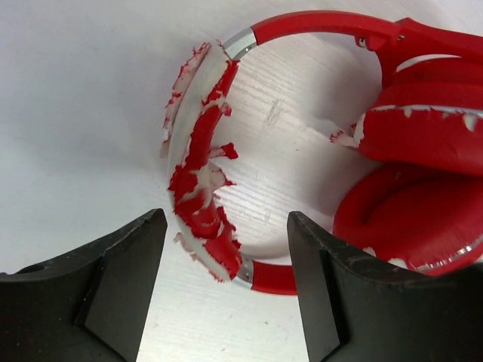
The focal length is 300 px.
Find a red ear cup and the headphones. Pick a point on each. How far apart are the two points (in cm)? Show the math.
Red ear cup: pixel (423, 121), depth: about 12.8 cm
Headphones: pixel (413, 214), depth: about 15.5 cm
Offset in the image plane: about 4.5 cm
Depth offset = 15.5 - 12.8 = 2.7 cm
Straight-line distance = sqrt(offset in the image plane^2 + depth offset^2) = sqrt(4.5^2 + 2.7^2) = 5.2 cm
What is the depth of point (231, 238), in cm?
18.2
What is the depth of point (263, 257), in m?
0.218
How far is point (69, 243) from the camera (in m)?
0.186
